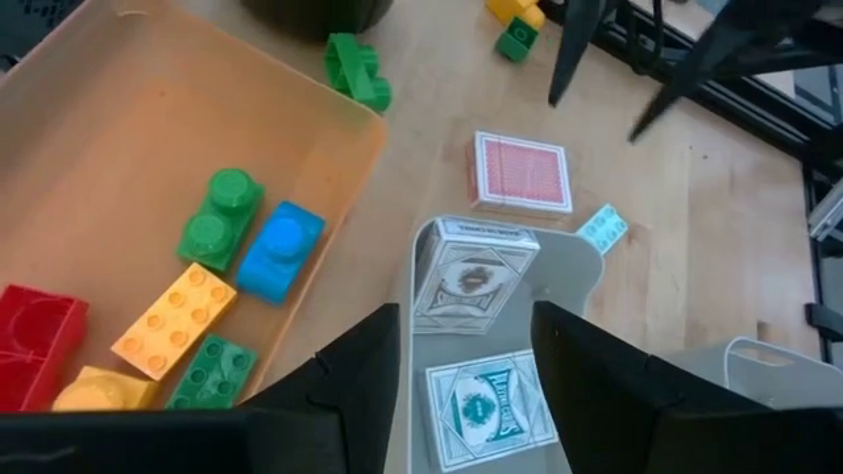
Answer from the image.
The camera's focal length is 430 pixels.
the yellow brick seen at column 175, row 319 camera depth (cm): 24.8
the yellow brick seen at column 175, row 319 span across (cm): 3.3
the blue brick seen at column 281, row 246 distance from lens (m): 0.247
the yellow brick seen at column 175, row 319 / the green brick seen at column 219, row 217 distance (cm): 6.4
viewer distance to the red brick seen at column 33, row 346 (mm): 211
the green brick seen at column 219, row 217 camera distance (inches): 10.1
